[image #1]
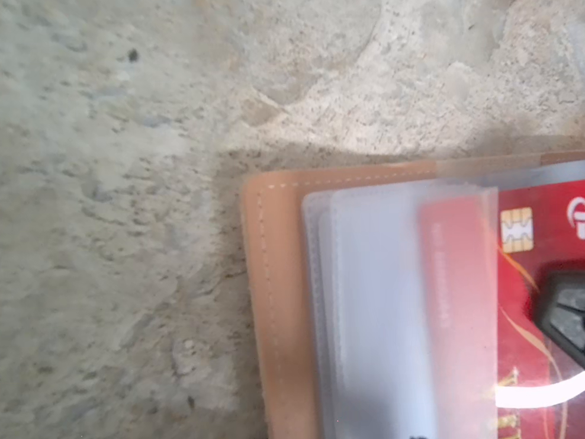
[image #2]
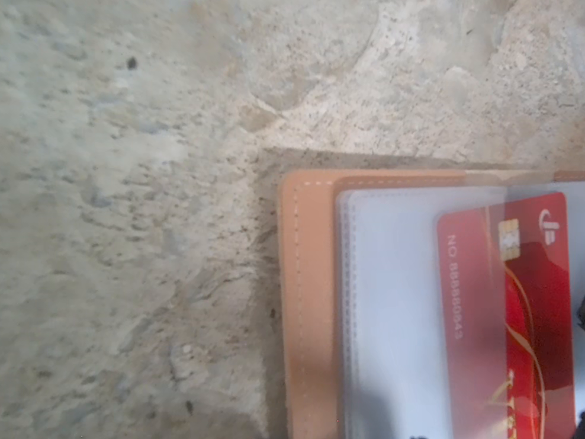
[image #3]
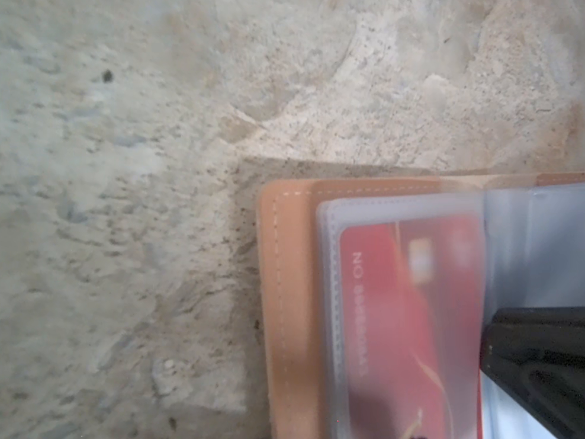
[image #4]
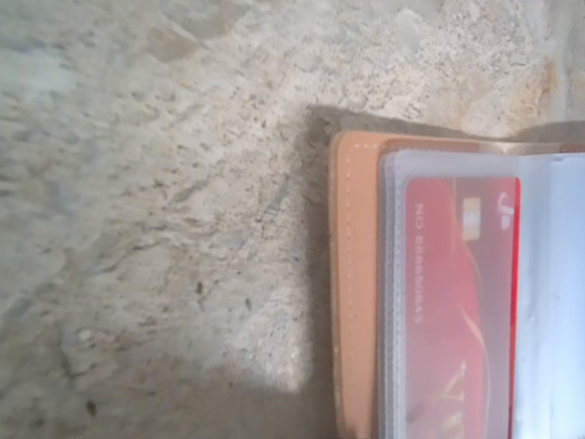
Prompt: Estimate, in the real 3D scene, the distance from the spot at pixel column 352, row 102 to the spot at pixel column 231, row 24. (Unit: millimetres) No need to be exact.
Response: 31

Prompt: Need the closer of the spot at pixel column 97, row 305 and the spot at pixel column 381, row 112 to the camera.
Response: spot at pixel column 97, row 305

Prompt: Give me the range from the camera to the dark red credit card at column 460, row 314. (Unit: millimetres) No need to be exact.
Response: 99

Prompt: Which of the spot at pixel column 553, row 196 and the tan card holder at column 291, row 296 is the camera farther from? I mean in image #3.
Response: spot at pixel column 553, row 196

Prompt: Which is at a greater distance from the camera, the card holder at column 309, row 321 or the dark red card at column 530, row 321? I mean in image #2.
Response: dark red card

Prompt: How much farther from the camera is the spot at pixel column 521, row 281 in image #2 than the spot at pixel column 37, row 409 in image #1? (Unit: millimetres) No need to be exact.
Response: 40

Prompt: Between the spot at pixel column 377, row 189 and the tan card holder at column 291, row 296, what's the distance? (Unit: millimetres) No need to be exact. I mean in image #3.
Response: 31

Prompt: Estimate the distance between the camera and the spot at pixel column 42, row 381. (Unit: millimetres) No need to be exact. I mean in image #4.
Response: 69

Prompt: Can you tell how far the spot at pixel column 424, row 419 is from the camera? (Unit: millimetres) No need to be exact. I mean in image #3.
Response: 97

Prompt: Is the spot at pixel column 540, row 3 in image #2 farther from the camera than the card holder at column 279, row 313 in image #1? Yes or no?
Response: Yes.

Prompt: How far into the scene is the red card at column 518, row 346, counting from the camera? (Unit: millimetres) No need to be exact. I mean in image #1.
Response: 109

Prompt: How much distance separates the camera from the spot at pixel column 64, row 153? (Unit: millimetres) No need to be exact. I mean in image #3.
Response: 81

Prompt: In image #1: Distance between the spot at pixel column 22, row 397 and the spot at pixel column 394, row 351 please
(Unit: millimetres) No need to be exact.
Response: 77

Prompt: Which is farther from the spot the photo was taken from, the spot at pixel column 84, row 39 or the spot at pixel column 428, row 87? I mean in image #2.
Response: spot at pixel column 428, row 87

